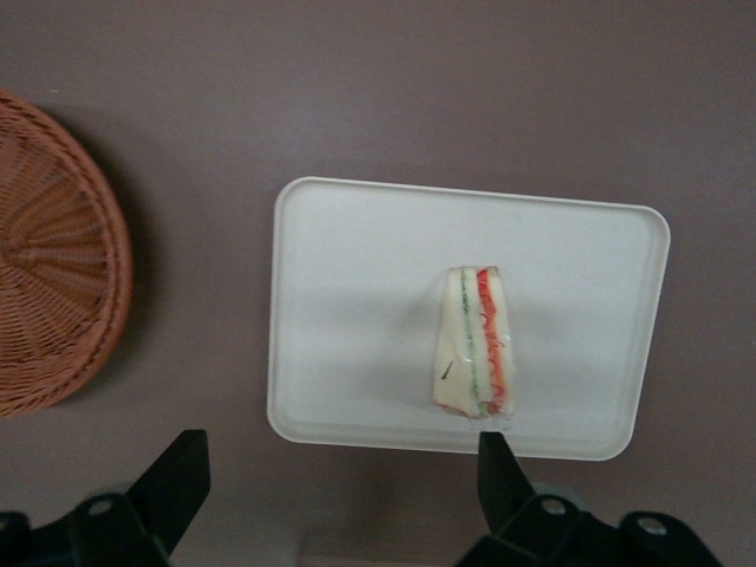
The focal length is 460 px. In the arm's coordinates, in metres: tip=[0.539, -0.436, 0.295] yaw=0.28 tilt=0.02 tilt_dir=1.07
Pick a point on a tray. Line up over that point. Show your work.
Tray: at (366, 251)
Where the gripper would land: (363, 297)
Error right in the image ≈ 0.004 m
Error up in the image ≈ 0.046 m
Image right, in the arm's axes = (cos(yaw), sin(yaw)) = (cos(0.28), sin(0.28)) = (0.961, 0.276)
Image up, in the arm's axes = (-sin(yaw), cos(yaw)) = (-0.276, 0.961)
Move = error right · image right + error up · image up = 0.004 · (0.961, 0.276) + 0.046 · (-0.276, 0.961) = (-0.009, 0.045) m
Goal = tip + move = (0.539, -0.436) + (-0.009, 0.045) = (0.530, -0.391) m
Length of the move = √((-0.009)² + 0.045²) = 0.046 m
Lined up already (within 0.02 m)? 0.046 ≥ 0.02, so no
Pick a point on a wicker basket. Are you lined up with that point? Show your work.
Wicker basket: at (64, 236)
Where the gripper would land: (363, 297)
Error right in the image ≈ -0.277 m
Error up in the image ≈ 0.065 m
Image right, in the arm's axes = (cos(yaw), sin(yaw)) = (cos(0.28), sin(0.28)) = (0.961, 0.276)
Image up, in the arm's axes = (-sin(yaw), cos(yaw)) = (-0.276, 0.961)
Move = error right · image right + error up · image up = -0.277 · (0.961, 0.276) + 0.065 · (-0.276, 0.961) = (-0.284, -0.014) m
Goal = tip + move = (0.539, -0.436) + (-0.284, -0.014) = (0.255, -0.450) m
Length of the move = √((-0.284)² + (-0.014)²) = 0.284 m
Lined up (within 0.02 m)? 0.284 ≥ 0.02, so no
